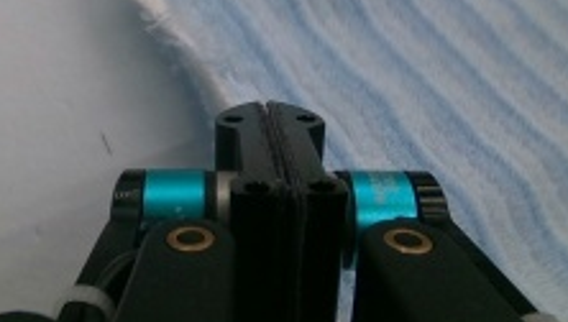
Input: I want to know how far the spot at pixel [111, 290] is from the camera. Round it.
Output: Approximately 7 centimetres.
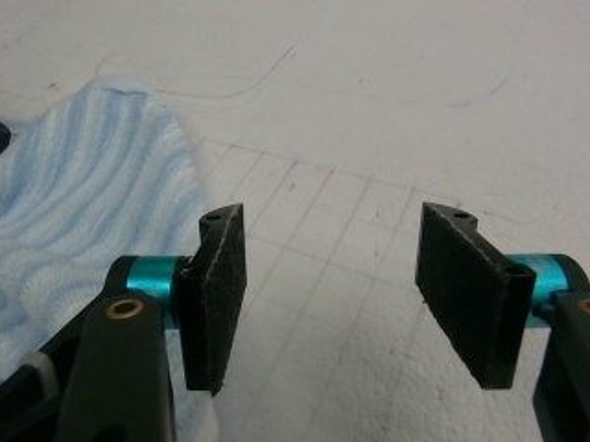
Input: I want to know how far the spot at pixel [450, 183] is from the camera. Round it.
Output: Approximately 17 centimetres.
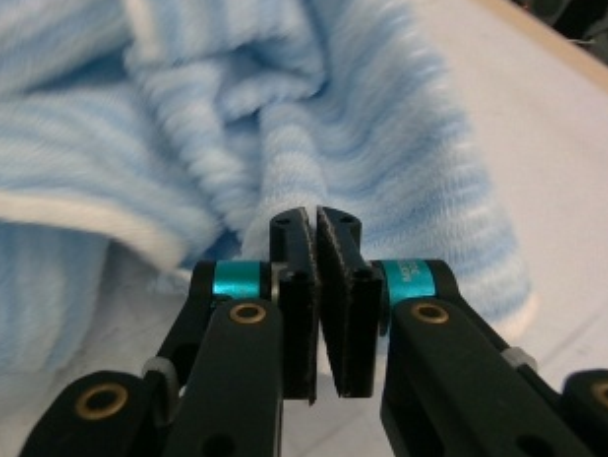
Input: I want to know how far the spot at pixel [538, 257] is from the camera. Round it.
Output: Approximately 19 centimetres.
